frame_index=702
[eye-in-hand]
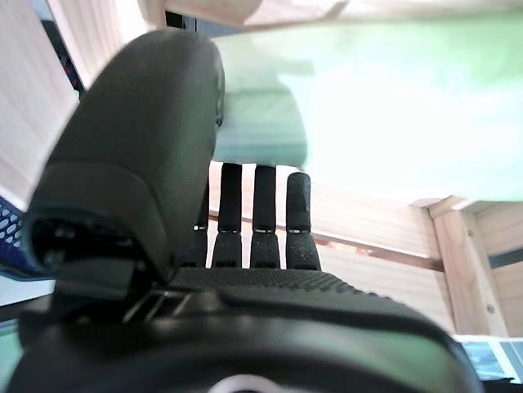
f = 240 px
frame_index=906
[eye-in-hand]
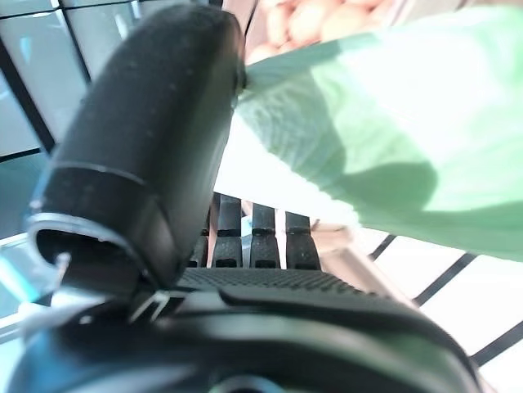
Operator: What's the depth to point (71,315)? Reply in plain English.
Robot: Approximately 0.053 meters.
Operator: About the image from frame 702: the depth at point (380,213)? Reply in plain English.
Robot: Estimated at 0.279 meters.
